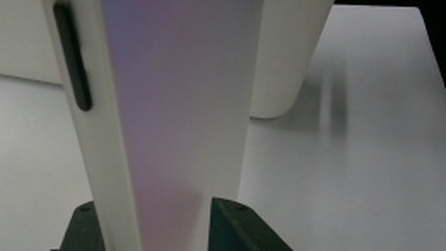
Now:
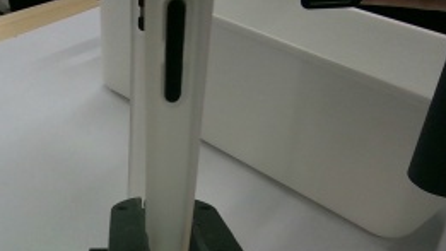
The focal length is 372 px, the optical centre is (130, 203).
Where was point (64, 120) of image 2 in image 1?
out of view
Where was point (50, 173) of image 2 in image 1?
out of view
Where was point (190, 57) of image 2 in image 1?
moved
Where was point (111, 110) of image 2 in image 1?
out of view
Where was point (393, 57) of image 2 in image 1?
out of view
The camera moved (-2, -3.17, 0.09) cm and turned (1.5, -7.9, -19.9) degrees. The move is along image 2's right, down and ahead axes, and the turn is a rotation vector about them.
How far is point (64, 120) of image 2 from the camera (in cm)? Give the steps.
Match in image 1: out of view, so can't triangulate
Estimated depth ≈ 30.4 cm
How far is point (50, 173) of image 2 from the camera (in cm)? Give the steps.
Match in image 1: out of view, so can't triangulate
Estimated depth ≈ 25.9 cm
